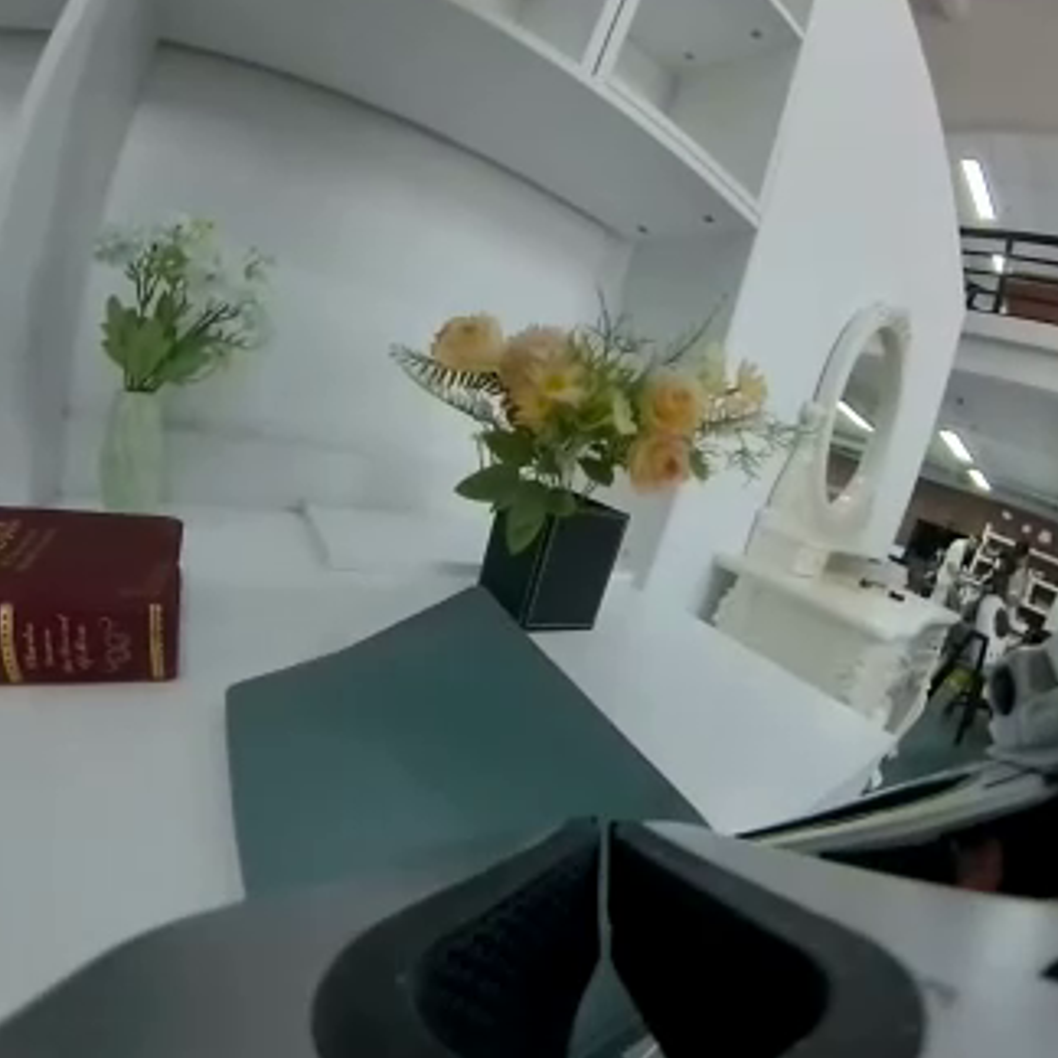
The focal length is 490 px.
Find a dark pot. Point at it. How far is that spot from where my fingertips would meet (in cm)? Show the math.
Where the fingertips would meet: pixel (633, 801), depth ≈ 11.0 cm
Dark pot: pixel (550, 586), depth ≈ 42.2 cm
Forward = object depth − fingertip depth = 42.2 − 11.0 = 31.2 cm
Right of the fingertips ≈ -5.1 cm
Down from the fingertips ≈ -4.3 cm
Total distance = √(forward² + right² + down²) = √(31.2² + (-5.1)² + (-4.3)²) = 31.9 cm
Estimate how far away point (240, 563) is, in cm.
37.6
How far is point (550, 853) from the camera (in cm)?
8.6
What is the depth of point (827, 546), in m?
1.273
